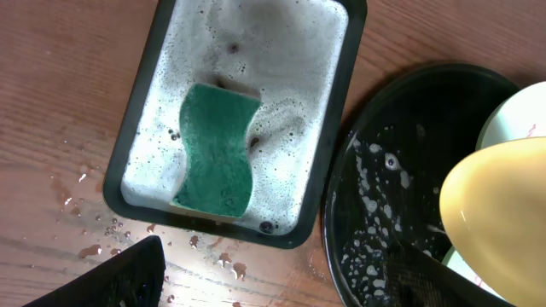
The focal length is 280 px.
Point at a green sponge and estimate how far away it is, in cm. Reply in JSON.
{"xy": [218, 110], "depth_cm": 25.6}
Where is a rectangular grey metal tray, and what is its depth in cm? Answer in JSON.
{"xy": [270, 49], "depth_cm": 28.5}
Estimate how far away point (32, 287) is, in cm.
24.5
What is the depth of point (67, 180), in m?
0.251
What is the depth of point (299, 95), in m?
0.293
